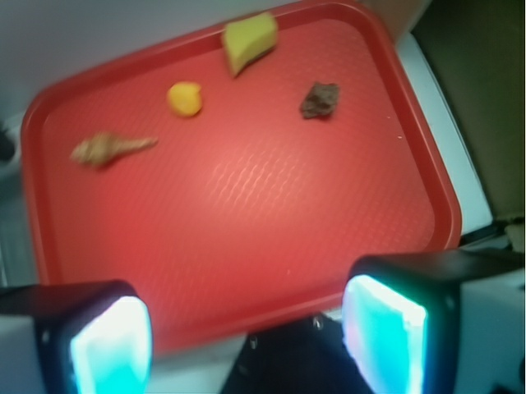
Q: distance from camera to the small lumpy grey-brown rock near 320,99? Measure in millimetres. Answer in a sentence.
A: Looking through the camera, the small lumpy grey-brown rock near 320,99 is about 249 millimetres away.
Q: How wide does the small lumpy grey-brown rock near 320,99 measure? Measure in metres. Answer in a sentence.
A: The width of the small lumpy grey-brown rock near 320,99 is 0.033 metres.
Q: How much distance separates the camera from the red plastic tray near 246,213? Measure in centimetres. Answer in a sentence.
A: The distance from the camera to the red plastic tray near 246,213 is 26.9 centimetres.
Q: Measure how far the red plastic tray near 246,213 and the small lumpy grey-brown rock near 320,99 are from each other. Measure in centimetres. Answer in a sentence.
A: Taking depth into account, the red plastic tray near 246,213 and the small lumpy grey-brown rock near 320,99 are 12.9 centimetres apart.
